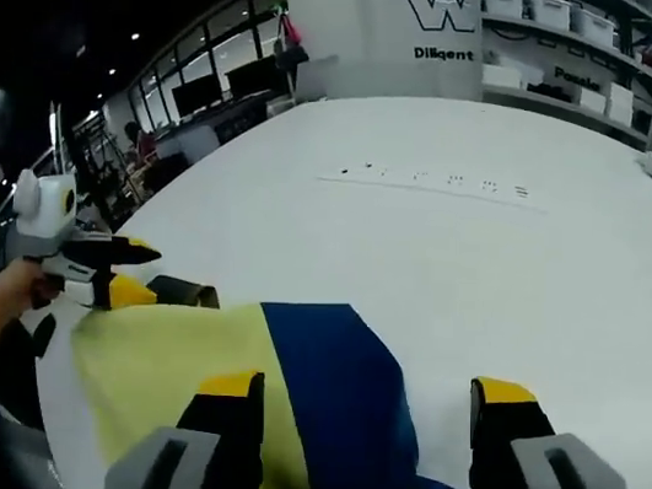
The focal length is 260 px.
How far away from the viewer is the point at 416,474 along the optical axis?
84 mm

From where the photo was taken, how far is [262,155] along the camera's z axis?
0.49 metres

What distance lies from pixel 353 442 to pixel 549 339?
0.14 metres

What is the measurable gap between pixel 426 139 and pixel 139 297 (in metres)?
0.46

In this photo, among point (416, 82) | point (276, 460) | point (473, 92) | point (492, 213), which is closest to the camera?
point (276, 460)

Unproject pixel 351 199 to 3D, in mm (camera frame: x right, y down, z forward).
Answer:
(28, -50, 285)

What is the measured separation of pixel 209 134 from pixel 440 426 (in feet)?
7.12

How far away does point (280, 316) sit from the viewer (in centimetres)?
16.3

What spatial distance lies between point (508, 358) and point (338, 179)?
0.911 feet

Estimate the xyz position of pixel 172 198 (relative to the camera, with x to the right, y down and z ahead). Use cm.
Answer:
(-31.8, -9.8, 46.2)

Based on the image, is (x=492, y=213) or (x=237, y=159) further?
(x=237, y=159)

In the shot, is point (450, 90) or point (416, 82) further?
point (450, 90)

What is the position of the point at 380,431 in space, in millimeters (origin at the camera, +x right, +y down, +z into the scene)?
(24, 94, 104)

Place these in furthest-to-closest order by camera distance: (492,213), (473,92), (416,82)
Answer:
(473,92) > (416,82) > (492,213)

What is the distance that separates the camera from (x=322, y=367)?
0.13 metres

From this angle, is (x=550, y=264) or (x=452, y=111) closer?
(x=550, y=264)

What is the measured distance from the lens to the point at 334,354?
139 mm

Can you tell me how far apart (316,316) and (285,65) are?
2.49 meters

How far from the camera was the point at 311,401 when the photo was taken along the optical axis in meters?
0.12

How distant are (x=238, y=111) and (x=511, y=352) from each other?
7.465ft

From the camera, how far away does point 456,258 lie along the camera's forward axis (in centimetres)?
18.8

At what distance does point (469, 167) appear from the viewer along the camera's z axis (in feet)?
0.97

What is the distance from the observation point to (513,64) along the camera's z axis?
3.778 feet
